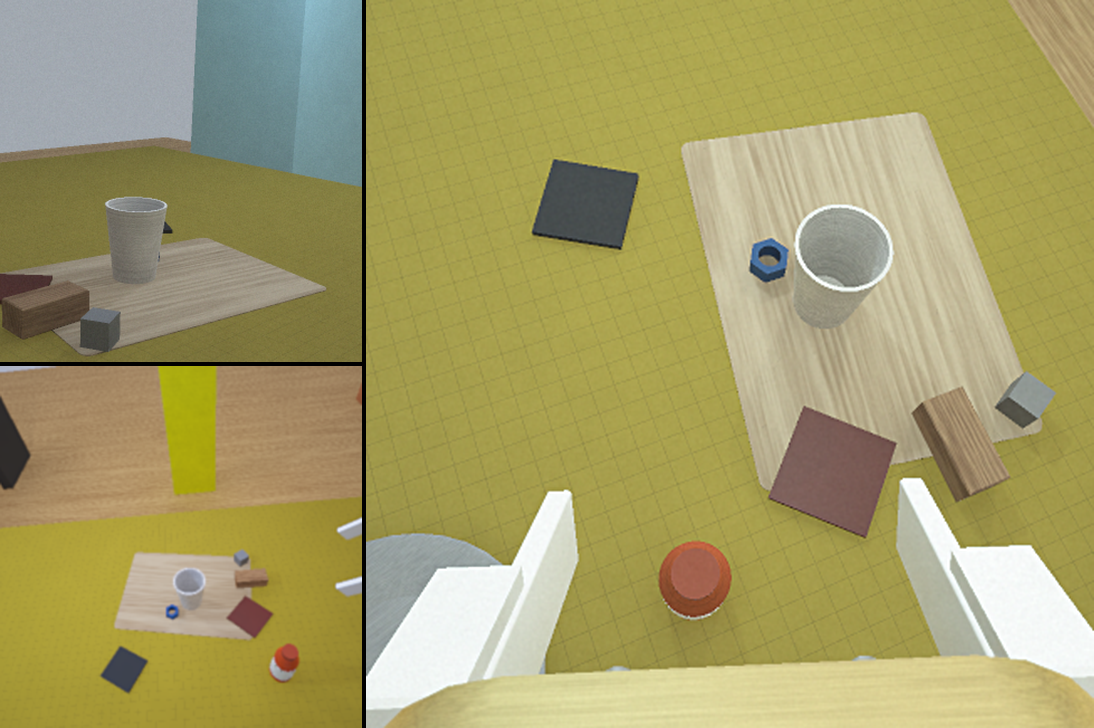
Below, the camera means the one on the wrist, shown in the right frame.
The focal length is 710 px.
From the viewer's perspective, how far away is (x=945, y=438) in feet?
1.831

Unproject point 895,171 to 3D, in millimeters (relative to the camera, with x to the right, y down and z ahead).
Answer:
(162, -188, 690)

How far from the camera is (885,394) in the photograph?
604mm

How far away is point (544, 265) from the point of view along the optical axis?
63.3cm

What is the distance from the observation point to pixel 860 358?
615 millimetres

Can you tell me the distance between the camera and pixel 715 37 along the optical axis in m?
0.740

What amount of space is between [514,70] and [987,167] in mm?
477

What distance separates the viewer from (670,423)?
586mm

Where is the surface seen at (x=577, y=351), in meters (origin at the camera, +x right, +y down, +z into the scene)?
(-0.128, -0.010, 0.605)

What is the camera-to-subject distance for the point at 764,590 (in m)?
0.542

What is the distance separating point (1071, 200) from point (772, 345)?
342 mm

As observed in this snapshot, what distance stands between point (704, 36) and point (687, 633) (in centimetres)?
58.0

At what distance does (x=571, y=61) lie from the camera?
718 mm

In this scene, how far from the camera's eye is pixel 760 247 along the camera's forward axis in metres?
0.631

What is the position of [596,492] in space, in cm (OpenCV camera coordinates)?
(-10.5, 10.1, 56.3)
